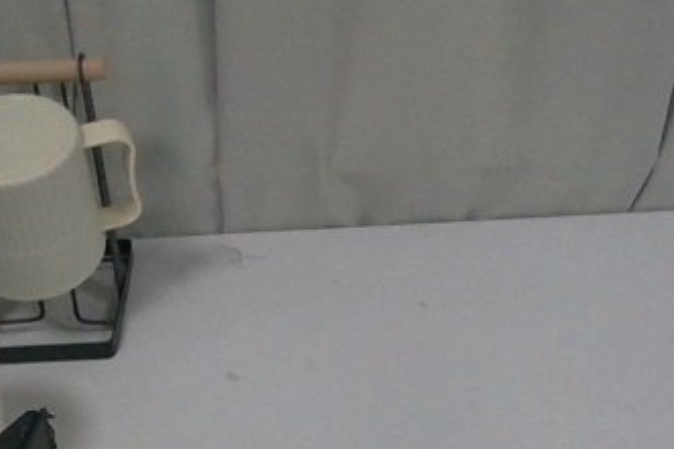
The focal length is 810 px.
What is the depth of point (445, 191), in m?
0.651
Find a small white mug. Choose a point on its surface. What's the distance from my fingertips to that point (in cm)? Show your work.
Where the fingertips would meet: pixel (348, 415), depth ≈ 10.0 cm
Small white mug: pixel (11, 153), depth ≈ 43.1 cm
Ahead = object depth − fingertip depth = 43.1 − 10.0 = 33.1 cm
Right of the fingertips ≈ -15.4 cm
Down from the fingertips ≈ -6.5 cm
Straight-line distance = √(ahead² + right² + down²) = √(33.1² + (-15.4)² + (-6.5)²) = 37.1 cm
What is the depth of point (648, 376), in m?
0.507
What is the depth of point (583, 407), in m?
0.484
